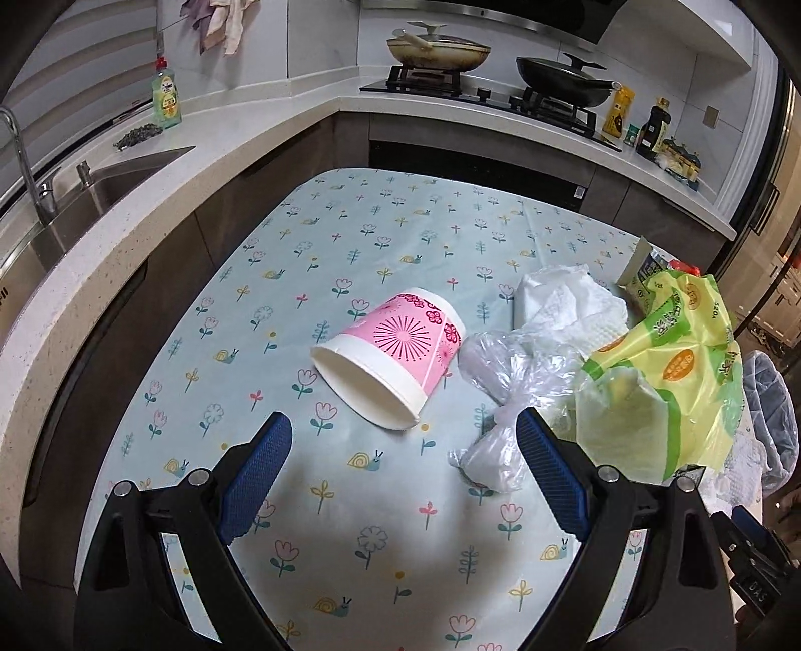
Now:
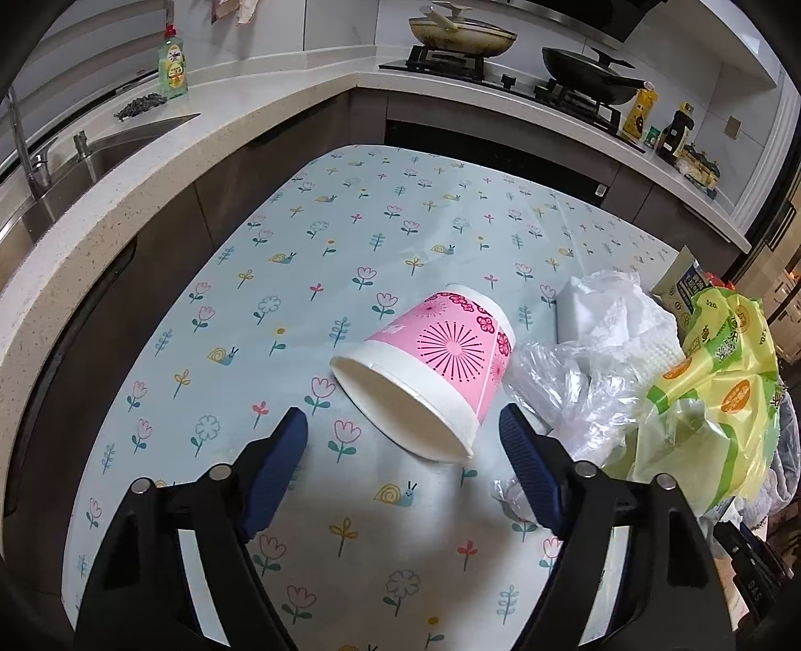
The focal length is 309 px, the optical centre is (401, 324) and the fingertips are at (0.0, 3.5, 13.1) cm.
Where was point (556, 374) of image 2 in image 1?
[504, 357]
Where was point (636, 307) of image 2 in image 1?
[583, 295]
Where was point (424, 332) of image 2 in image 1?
[380, 324]
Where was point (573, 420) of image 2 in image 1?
[517, 395]
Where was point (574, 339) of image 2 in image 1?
[521, 327]
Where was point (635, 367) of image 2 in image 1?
[578, 348]
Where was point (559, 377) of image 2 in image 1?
[506, 359]
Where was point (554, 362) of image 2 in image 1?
[501, 348]
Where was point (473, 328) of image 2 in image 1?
[422, 320]
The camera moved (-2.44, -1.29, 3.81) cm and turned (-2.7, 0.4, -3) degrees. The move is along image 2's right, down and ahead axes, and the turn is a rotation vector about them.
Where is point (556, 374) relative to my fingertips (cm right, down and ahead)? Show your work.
In image 1: (504, 357)
Lens distortion: too large to triangulate
Estimated depth ≈ 16.2 cm
Right of the camera ≈ 9.1 cm
Down from the camera ≈ 2.9 cm
Offset = (right, down, depth) − fingertips = (9.1, 2.9, 16.2) − (0.0, 3.5, 13.1) = (9.1, -0.6, 3.1) cm
Between the fingers? no
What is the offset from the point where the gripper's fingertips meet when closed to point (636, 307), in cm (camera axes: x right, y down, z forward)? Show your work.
In image 1: (583, 295)
Lens distortion: too large to triangulate
Estimated depth ≈ 16.7 cm
Right of the camera ≈ 16.2 cm
Down from the camera ≈ -1.2 cm
Offset = (right, down, depth) − fingertips = (16.2, -1.2, 16.7) − (0.0, 3.5, 13.1) = (16.2, -4.7, 3.6) cm
Between the fingers? no
